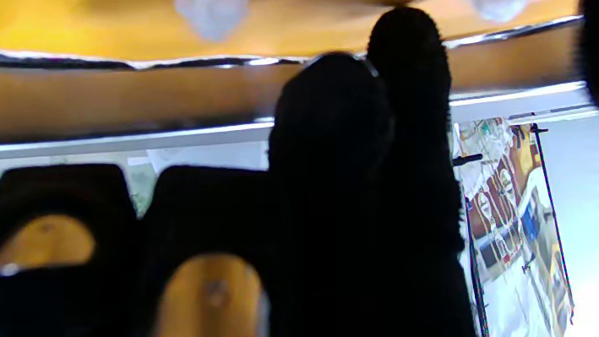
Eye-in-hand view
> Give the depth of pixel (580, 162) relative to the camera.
That's 98.8 inches.
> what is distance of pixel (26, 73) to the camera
Maybe 3.8 inches.
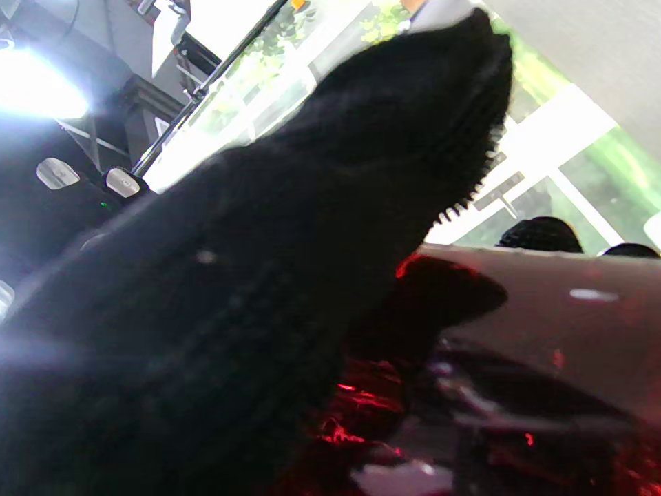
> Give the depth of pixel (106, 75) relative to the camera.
That's 137.1 inches.
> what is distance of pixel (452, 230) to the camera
Maybe 21.5 inches.
